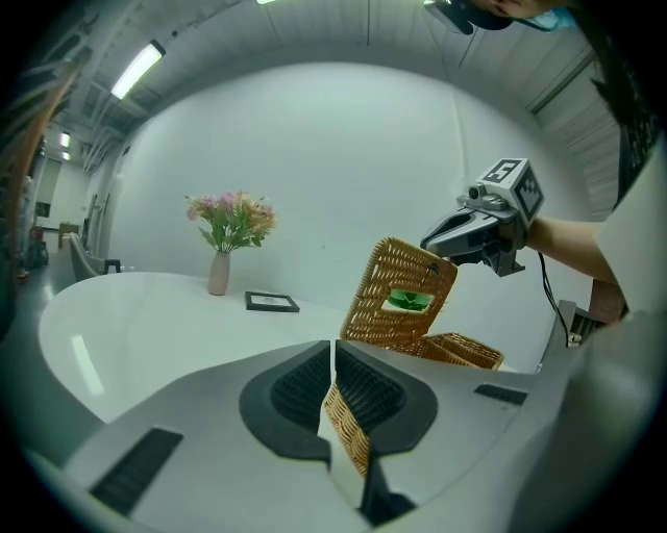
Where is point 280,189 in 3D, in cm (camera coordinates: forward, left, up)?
(61.1, 22.2, 31.7)

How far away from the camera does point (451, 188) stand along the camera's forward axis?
54.9cm

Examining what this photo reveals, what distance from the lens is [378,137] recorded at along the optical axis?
576mm

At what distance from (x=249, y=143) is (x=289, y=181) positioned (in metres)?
0.366

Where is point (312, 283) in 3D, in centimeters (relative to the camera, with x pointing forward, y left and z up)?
(59.6, 8.2, -7.1)

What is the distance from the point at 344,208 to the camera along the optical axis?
588 mm

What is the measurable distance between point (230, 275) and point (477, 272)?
42.16 inches

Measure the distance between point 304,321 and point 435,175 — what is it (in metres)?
0.760

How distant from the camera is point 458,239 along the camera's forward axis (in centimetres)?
16.9

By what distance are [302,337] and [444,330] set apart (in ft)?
1.891

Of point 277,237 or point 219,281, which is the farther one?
point 277,237

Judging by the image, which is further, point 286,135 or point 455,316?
point 286,135

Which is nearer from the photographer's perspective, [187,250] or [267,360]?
[267,360]

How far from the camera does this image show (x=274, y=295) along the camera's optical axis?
0.531 m

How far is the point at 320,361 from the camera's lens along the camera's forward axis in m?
0.087

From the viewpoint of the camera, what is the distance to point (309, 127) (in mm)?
604

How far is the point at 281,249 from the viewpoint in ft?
1.987
